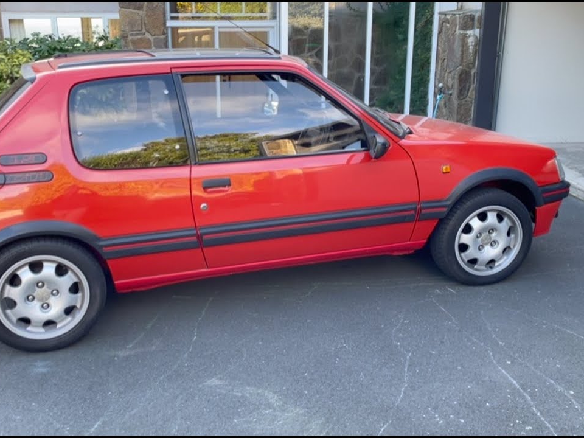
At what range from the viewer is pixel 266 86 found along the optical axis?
4.14 meters

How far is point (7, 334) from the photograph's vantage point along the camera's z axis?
3.68 metres

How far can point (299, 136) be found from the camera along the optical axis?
13.8 feet

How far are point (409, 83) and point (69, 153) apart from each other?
8164 millimetres

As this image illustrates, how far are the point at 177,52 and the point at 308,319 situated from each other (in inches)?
79.2

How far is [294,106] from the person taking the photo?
4.20 m

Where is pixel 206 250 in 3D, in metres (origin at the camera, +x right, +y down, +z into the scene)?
(-0.54, 0.20, 4.01)

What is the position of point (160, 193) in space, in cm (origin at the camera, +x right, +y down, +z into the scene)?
(-79, -16, 381)

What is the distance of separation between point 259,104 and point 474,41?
6357mm

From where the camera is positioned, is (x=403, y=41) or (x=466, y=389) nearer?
(x=466, y=389)

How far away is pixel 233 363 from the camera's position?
368cm

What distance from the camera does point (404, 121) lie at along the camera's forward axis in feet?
16.4

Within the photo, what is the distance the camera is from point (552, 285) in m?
4.77

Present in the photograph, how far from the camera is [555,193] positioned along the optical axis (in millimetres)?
4797

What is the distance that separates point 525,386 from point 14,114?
3.22 metres

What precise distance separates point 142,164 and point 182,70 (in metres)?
0.65

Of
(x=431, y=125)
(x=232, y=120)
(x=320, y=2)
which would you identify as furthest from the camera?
(x=320, y=2)

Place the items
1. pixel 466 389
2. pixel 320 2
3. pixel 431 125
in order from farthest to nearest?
pixel 320 2 → pixel 431 125 → pixel 466 389

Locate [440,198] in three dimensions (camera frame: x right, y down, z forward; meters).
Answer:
(1.01, -0.14, 4.42)

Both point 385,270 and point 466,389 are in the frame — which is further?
point 385,270

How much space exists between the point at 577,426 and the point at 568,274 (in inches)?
80.3

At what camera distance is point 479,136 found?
4705 millimetres

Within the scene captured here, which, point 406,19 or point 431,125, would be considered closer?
point 431,125
